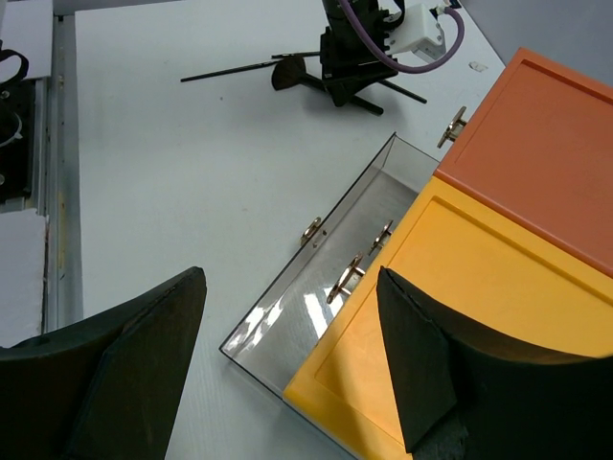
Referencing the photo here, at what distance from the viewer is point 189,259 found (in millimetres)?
455

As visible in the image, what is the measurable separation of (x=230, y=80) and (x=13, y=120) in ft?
0.98

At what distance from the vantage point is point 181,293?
0.393 ft

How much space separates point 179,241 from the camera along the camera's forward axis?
465 mm

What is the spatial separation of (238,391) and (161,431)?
12.25 inches

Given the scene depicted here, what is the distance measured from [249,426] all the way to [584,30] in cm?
66.3

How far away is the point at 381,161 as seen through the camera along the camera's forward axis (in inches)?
21.15

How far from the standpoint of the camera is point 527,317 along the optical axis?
0.21m

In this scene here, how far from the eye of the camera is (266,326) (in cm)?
42.6

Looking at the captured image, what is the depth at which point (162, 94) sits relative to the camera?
0.57 m

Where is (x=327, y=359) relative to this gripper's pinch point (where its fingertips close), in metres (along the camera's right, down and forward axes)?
(0.017, 0.047, 0.043)

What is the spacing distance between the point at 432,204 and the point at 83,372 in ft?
0.70

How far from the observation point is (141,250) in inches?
17.96

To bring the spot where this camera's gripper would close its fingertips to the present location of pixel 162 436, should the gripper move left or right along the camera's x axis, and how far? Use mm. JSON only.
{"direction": "left", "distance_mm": 35}

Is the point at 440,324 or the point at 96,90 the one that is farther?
the point at 96,90

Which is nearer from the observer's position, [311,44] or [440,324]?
[440,324]

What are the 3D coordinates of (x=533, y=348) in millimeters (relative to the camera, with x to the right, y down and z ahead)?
(46, 23, 75)

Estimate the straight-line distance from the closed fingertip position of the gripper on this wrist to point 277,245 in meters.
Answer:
0.32

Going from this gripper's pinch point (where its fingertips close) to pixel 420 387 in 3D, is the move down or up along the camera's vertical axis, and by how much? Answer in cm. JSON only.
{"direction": "down", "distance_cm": 2.3}

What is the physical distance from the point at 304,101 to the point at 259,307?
1.081ft

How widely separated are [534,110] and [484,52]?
472 millimetres

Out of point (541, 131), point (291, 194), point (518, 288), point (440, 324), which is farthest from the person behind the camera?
point (291, 194)

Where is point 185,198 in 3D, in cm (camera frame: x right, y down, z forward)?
(-16.0, -4.8, 49.2)

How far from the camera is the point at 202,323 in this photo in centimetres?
42.3

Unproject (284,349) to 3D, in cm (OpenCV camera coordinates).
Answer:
(-2.4, 12.6, 41.7)

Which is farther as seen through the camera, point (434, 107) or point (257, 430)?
point (434, 107)

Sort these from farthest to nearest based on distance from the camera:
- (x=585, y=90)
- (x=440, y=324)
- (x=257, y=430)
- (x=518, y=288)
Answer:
(x=257, y=430) → (x=585, y=90) → (x=518, y=288) → (x=440, y=324)
